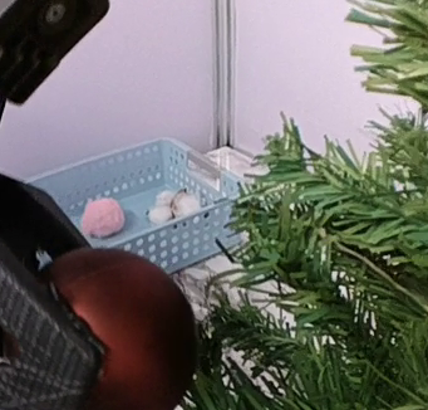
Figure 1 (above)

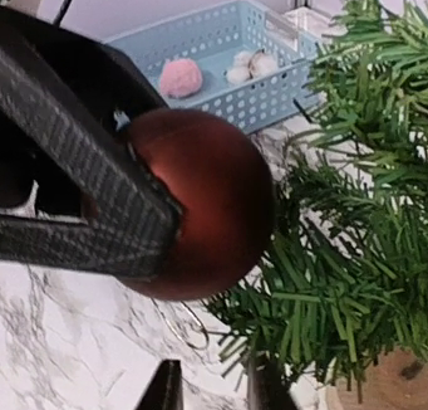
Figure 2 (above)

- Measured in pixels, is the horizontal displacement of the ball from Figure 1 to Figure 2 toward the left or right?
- right
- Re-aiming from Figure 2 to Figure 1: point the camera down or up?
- up
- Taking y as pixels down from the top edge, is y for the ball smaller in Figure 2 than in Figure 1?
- yes
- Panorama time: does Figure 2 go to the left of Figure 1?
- yes
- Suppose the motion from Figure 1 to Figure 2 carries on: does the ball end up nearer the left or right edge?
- right
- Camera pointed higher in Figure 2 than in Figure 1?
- no
